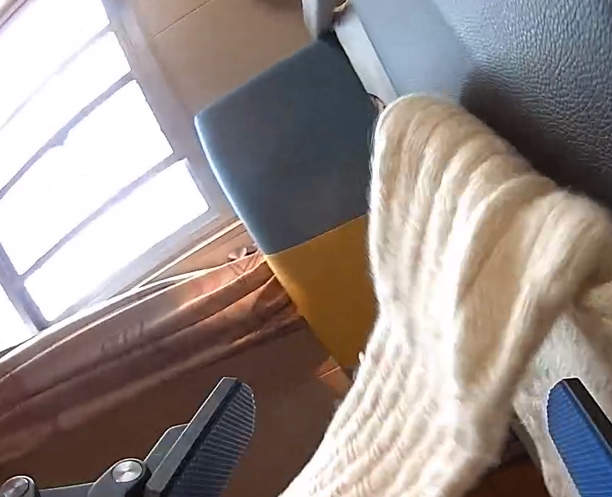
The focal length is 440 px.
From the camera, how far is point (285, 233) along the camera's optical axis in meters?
0.997

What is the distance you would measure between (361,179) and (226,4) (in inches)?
25.68

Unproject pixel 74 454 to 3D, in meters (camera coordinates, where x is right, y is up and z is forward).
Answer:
(-0.921, -0.747, 1.350)

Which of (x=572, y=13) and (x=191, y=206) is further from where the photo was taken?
(x=191, y=206)

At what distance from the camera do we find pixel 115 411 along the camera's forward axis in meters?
1.304

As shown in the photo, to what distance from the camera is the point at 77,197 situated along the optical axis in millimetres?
1330

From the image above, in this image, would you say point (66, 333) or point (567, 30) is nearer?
point (567, 30)

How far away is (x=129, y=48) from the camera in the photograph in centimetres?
115.7

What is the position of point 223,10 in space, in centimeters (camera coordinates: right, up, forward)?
(-25.8, 64.7, 106.2)

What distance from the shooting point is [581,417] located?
0.082m

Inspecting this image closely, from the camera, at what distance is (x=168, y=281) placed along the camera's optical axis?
1.220m

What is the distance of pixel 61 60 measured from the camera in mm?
1192

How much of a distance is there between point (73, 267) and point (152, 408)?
55.9 cm

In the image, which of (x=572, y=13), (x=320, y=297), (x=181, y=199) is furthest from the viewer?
(x=181, y=199)

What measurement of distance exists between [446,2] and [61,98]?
1465 millimetres

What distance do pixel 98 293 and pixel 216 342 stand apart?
0.526 meters

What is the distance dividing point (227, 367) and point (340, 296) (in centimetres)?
57.0

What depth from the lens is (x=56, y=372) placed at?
1214 millimetres

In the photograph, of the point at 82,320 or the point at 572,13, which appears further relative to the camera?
the point at 82,320

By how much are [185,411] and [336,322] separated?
2.143ft

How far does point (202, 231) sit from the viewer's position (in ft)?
4.354

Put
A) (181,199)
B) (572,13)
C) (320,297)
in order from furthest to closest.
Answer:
(181,199), (320,297), (572,13)

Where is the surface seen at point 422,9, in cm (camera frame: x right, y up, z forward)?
(4.5, 10.5, 16.5)
